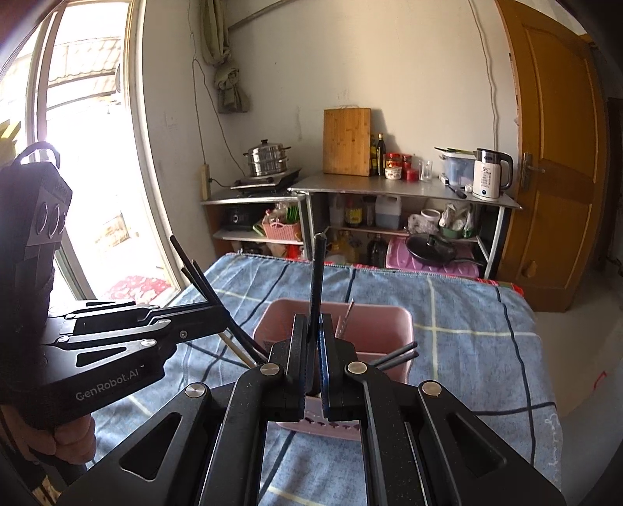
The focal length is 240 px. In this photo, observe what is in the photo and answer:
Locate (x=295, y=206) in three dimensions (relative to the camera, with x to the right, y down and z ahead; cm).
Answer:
(-8.2, -31.6, 136.5)

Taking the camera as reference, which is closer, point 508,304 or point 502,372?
point 502,372

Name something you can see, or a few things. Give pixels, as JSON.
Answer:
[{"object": "window", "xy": [90, 148]}]

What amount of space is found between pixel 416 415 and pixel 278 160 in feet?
4.800

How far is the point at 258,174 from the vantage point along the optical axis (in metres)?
1.367

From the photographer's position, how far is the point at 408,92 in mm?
1100

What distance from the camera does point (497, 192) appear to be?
0.832 metres

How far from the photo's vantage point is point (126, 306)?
12.8 centimetres

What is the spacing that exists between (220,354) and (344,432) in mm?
238

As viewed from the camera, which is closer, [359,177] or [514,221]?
[514,221]

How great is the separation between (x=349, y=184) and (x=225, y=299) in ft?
3.143

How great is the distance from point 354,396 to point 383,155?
1507 mm

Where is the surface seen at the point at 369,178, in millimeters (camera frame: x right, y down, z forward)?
(358, -499, 1346)

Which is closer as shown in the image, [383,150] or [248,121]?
[383,150]

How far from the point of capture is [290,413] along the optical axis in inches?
2.59

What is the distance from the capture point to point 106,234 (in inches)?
111.38

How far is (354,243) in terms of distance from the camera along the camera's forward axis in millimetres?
1649

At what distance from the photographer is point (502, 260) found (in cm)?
105.7
